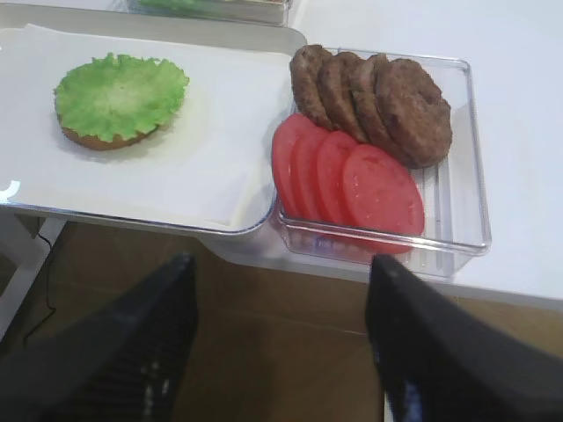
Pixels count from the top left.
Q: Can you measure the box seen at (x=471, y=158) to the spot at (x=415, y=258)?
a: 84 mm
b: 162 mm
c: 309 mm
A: a
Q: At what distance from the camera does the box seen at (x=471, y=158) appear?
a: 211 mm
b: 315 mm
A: b
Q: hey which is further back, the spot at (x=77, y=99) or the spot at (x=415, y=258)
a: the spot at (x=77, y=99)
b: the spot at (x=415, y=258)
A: a
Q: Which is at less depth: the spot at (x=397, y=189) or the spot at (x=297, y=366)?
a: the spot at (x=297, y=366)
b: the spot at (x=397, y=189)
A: b
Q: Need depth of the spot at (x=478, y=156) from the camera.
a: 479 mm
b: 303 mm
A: b
